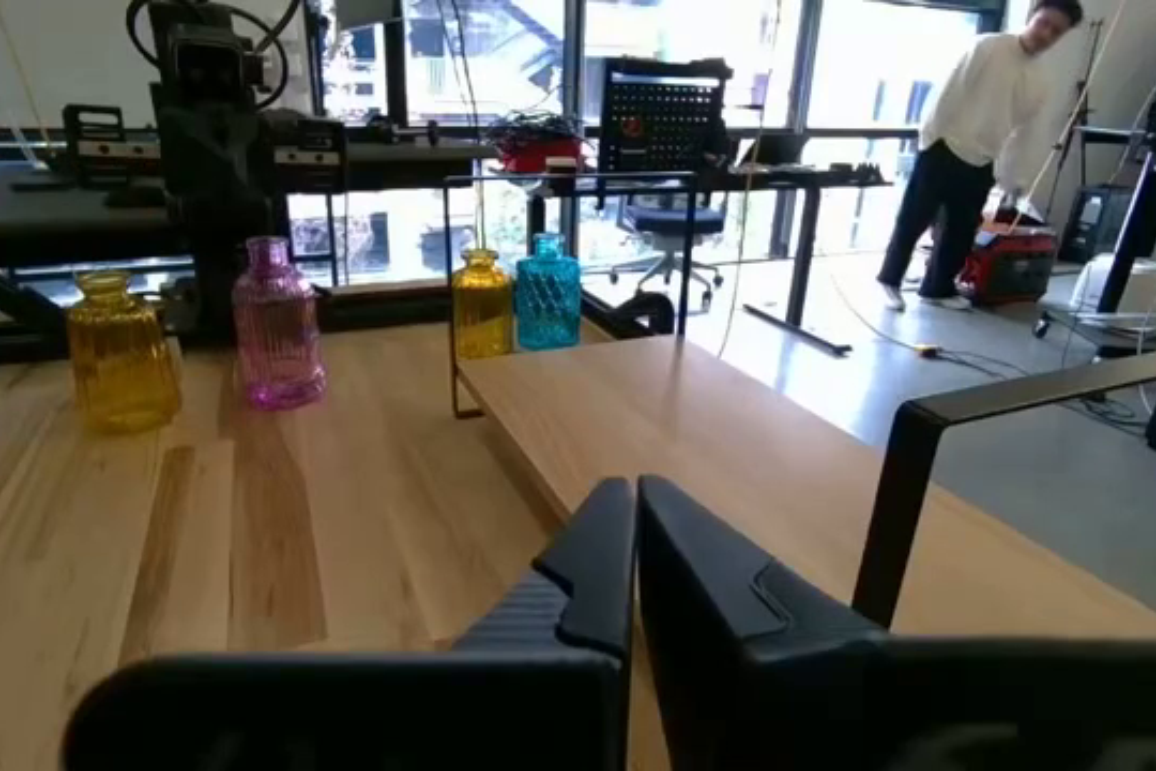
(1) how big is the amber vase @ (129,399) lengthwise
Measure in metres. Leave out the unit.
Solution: 0.11
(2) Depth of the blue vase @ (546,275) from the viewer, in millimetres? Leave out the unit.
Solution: 682
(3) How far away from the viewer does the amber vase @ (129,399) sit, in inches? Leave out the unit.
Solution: 20
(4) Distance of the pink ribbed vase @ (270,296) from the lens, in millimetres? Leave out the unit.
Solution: 526
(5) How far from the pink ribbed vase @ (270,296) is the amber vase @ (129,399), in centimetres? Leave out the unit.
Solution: 12
